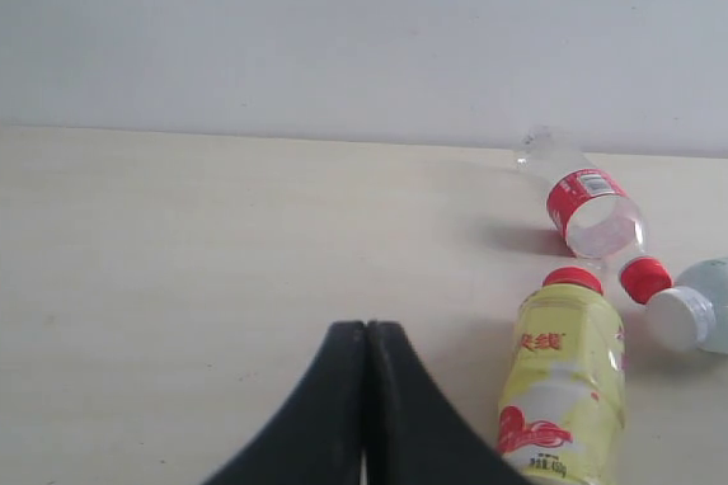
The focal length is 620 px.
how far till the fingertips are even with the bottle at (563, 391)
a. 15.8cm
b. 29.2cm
a
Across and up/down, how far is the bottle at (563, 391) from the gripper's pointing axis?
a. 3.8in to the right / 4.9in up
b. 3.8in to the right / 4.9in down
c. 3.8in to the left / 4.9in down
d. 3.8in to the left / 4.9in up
b
